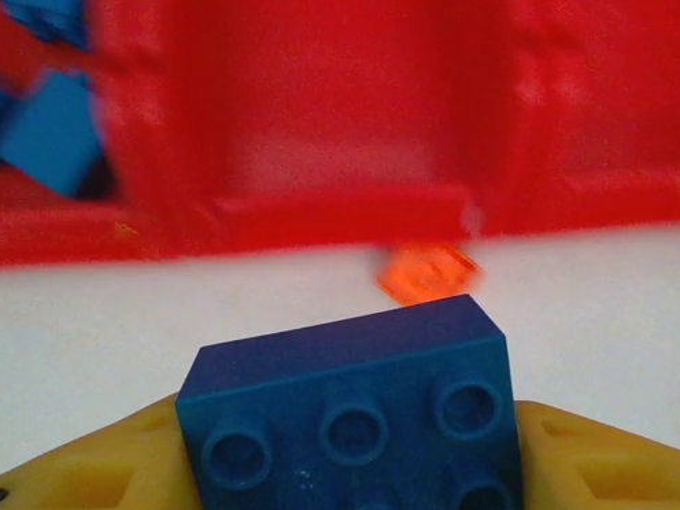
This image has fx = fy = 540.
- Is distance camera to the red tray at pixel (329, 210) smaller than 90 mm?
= Nope.
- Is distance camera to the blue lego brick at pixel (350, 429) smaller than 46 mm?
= Nope.
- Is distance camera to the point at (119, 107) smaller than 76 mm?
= Nope.
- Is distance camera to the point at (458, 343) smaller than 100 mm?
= Yep.
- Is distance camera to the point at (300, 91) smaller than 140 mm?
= Nope.
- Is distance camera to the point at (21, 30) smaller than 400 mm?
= Yep.
